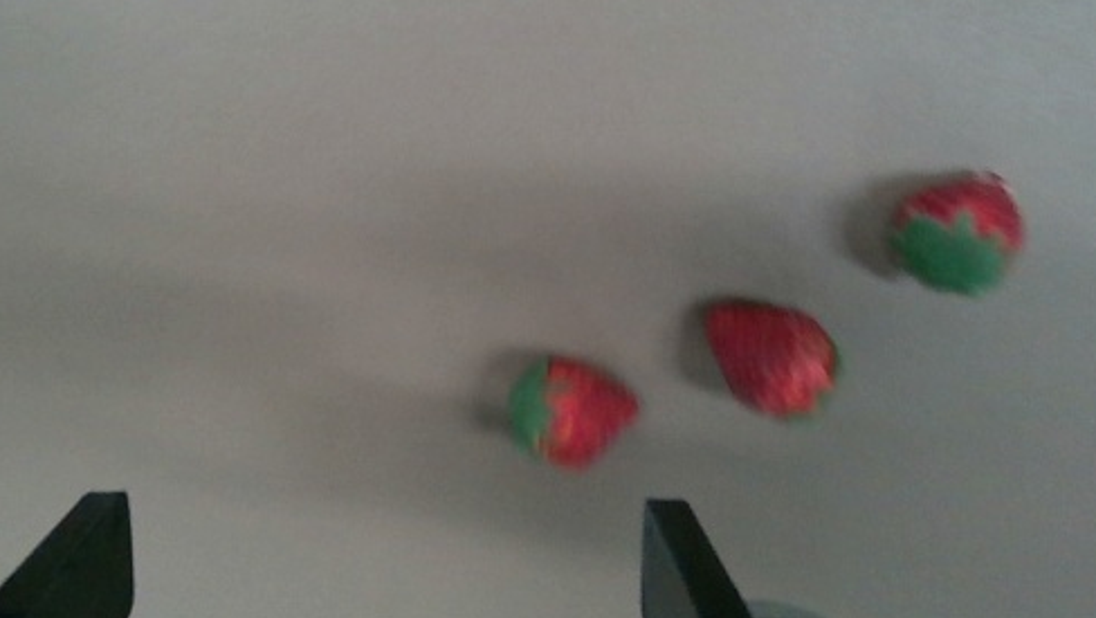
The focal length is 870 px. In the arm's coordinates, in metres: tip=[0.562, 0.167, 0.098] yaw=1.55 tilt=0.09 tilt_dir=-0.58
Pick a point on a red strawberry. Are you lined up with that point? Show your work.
Red strawberry: at (773, 351)
Where the gripper would land: (429, 329)
Gap right in the picture ~ 0.097 m
Gap up in the picture ~ 0.001 m
Picture right, in the arm's axes = (cos(yaw), sin(yaw)) = (cos(1.55), sin(1.55)) = (0.021, 1.000)
Picture up, in the arm's axes = (-sin(yaw), cos(yaw)) = (-1.000, 0.021)
Move = gap right * picture right + gap up * picture up = 0.097 * (0.021, 1.000) + 0.001 * (-1.000, 0.021) = (0.001, 0.097) m
Goal = tip + move = (0.562, 0.167) + (0.001, 0.097) = (0.563, 0.264) m
Distance to move = sqrt(0.001**2 + 0.097**2) = 0.097 m
Lined up (within 0.02 m)? 0.097 >= 0.02, so no
